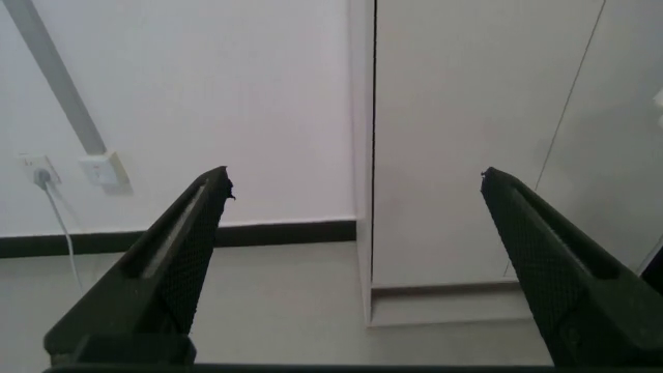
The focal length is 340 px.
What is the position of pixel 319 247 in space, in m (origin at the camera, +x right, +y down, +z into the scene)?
(-0.018, 0.119, 0.704)

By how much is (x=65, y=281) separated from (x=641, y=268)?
1014 millimetres

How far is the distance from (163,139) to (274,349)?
0.41 m

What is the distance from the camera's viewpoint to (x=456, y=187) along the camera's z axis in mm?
399

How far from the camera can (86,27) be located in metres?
0.49

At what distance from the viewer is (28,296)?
2.174 ft

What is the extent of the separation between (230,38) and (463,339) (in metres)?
0.60

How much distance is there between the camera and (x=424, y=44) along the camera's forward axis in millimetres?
304

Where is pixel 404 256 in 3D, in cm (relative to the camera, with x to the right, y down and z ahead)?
(10.6, 9.2, 46.6)

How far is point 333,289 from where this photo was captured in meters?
0.63

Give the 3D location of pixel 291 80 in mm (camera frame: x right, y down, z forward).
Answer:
(-58, -176, 542)

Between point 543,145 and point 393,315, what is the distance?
360 millimetres

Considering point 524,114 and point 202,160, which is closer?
point 524,114

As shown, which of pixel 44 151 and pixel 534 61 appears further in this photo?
pixel 44 151

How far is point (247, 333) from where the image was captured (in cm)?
58.0

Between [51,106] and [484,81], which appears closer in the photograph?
[484,81]

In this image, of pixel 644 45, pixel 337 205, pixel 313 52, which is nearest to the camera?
pixel 644 45

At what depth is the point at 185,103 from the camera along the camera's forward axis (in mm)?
558

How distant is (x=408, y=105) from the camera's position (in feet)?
1.10

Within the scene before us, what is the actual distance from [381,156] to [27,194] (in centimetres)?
69.8

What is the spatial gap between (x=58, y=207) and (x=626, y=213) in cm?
95.2

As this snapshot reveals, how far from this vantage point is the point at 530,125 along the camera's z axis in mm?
355

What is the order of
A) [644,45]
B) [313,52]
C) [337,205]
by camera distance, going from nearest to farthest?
[644,45] → [313,52] → [337,205]
